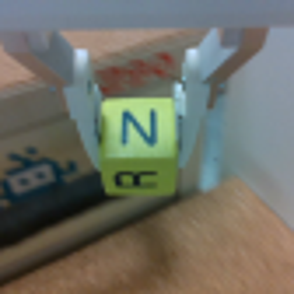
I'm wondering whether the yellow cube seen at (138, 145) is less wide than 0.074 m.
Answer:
Yes
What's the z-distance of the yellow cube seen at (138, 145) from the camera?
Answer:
About 0.180 m
